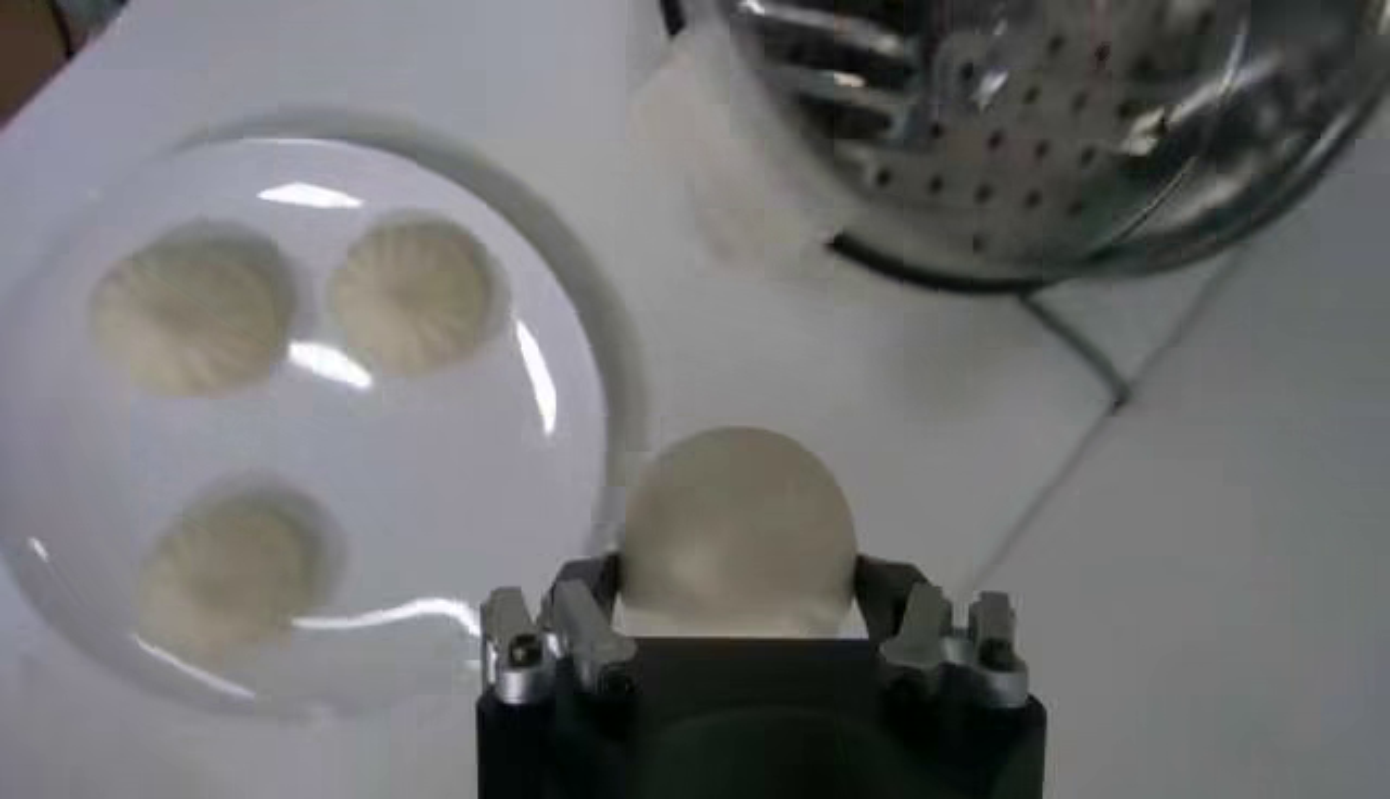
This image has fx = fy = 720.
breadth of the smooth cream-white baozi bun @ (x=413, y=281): 83 millimeters
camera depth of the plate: 420 millimeters
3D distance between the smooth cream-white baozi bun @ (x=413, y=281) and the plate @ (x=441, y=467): 109 millimeters
